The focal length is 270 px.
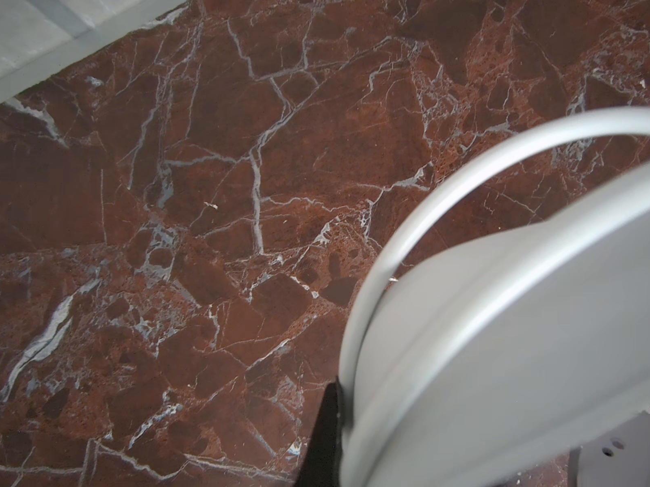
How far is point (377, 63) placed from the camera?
230 millimetres

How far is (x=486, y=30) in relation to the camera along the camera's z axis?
221 mm

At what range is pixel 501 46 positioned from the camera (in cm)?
22.0

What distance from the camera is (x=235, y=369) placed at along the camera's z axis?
238 millimetres

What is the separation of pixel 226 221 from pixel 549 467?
0.329m

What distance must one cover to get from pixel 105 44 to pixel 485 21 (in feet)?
1.115

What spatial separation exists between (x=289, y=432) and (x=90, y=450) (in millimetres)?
169

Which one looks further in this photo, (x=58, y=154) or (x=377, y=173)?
(x=58, y=154)

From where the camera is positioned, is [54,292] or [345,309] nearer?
[345,309]

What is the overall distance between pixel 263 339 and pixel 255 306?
2.6cm

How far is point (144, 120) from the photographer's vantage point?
24.9cm

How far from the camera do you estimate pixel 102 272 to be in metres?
0.250

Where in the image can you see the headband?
(550, 315)

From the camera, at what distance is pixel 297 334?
23.3cm

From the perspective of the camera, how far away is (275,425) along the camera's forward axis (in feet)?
0.767

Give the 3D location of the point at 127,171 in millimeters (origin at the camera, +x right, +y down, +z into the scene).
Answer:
(-167, -57, 250)

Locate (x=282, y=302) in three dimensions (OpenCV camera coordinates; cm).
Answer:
(-3.4, 4.6, 23.5)
